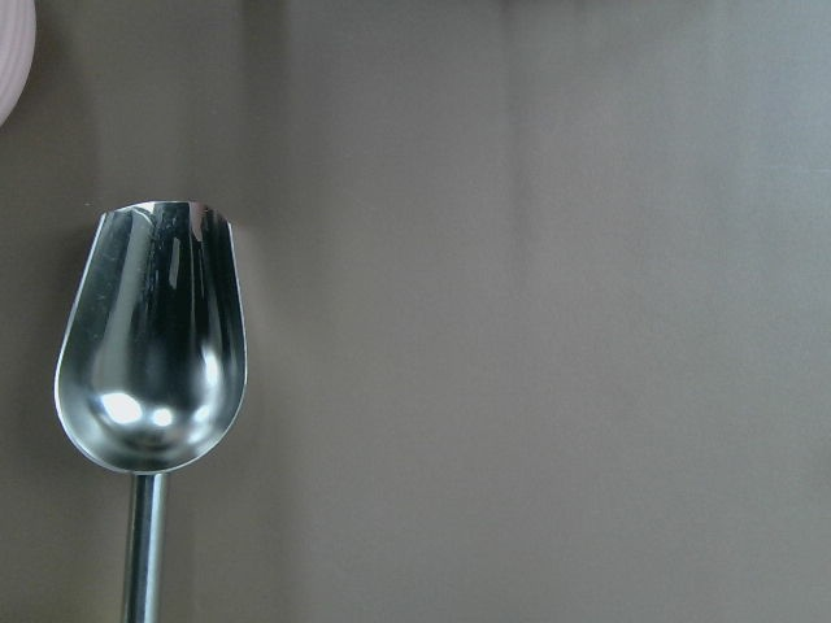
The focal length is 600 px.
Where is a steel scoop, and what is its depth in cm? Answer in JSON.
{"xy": [151, 362], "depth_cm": 32.5}
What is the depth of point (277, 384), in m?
0.360
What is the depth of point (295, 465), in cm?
36.4
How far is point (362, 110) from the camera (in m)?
0.354
